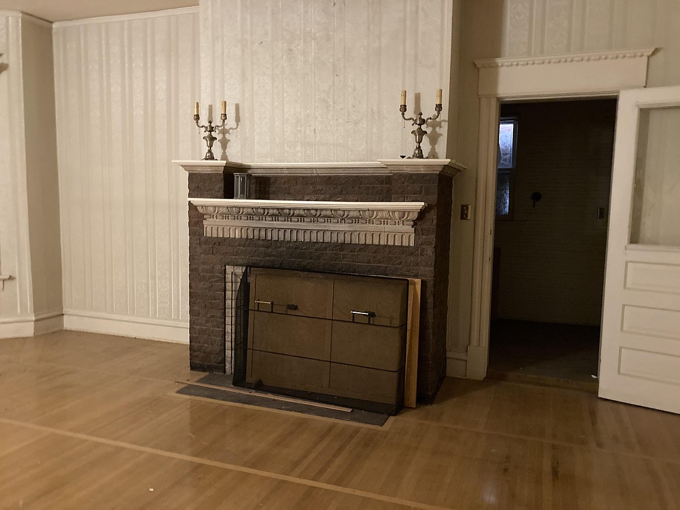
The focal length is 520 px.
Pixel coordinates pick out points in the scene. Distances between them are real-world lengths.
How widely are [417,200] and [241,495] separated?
1.94 metres

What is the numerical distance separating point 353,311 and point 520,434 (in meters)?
1.19

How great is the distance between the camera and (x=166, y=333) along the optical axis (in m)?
4.66

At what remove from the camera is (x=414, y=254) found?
332 centimetres

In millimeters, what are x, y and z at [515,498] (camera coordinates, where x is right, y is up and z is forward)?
(774, -1071, 2298)

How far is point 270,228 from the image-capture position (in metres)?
3.65

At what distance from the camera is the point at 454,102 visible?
355 centimetres

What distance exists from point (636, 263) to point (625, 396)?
0.86m

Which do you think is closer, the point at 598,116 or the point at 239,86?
the point at 239,86

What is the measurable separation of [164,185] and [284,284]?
1778mm

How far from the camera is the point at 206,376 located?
377 cm

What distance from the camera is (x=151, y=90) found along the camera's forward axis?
4520mm

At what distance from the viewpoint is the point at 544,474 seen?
2.49 m

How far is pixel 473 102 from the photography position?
146 inches

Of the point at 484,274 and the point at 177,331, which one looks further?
the point at 177,331

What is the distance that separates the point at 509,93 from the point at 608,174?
2.30 m

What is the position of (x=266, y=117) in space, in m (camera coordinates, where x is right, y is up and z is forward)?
(-0.53, 1.00, 3.80)

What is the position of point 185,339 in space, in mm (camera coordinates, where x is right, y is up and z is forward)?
(-1370, -747, 4622)

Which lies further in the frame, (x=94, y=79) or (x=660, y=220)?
(x=94, y=79)

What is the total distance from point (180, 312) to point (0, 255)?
1687 mm

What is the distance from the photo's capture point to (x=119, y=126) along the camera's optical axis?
184 inches
